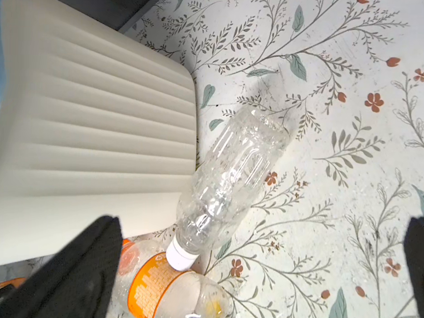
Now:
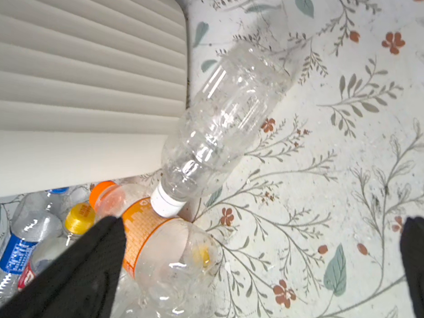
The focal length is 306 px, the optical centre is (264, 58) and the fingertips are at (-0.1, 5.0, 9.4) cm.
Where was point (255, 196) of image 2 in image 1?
[261, 246]
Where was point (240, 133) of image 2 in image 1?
[246, 187]
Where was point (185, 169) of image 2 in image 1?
[199, 223]
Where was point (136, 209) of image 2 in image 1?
[152, 264]
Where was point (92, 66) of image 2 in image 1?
[119, 134]
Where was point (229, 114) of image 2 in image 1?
[237, 170]
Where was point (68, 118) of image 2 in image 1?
[100, 182]
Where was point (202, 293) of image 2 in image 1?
out of view
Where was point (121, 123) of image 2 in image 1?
[142, 183]
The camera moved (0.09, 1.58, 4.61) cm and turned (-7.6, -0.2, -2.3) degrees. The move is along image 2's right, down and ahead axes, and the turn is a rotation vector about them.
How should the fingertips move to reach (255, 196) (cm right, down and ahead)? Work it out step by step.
In image 1: (261, 246)
Lens distortion: small
Corrected for the turn = (261, 246) rotated by (7.6, 0.2, 2.3) degrees = (256, 194)
Parallax in y = 194 - 196 = -2 px, too small to triangulate
Depth ≈ 27.5 cm
Right of the camera ≈ -0.8 cm
Down from the camera ≈ 11.6 cm
From the fingertips = (right, down, depth) - fingertips = (-0.8, 11.6, 27.5) - (-0.1, 5.0, 9.4) = (-0.7, 6.6, 18.1) cm
Between the fingers? no
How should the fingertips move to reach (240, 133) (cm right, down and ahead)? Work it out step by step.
In image 1: (246, 187)
Lens distortion: small
Corrected for the turn = (246, 187) rotated by (7.6, 0.2, 2.3) degrees = (244, 141)
Parallax in y = 141 - 133 = 8 px, too small to triangulate
Depth ≈ 28.7 cm
Right of the camera ≈ -2.2 cm
Down from the camera ≈ 6.5 cm
From the fingertips = (right, down, depth) - fingertips = (-2.2, 6.5, 28.7) - (-0.1, 5.0, 9.4) = (-2.1, 1.5, 19.3) cm
Between the fingers? no
